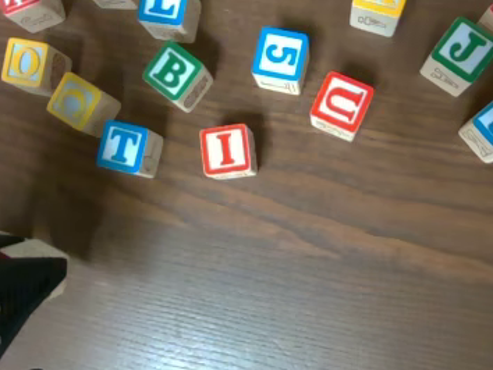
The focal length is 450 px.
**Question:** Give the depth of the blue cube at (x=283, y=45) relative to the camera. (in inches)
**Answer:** Approximately 10.9 inches

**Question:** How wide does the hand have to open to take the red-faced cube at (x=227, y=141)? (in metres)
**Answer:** Approximately 0.033 metres

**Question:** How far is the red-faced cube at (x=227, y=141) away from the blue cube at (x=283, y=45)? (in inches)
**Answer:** Approximately 2.7 inches

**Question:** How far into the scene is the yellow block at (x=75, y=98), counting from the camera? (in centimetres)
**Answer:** Approximately 29.3 centimetres

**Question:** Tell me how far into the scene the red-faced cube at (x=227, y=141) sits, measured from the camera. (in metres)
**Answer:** Approximately 0.281 metres

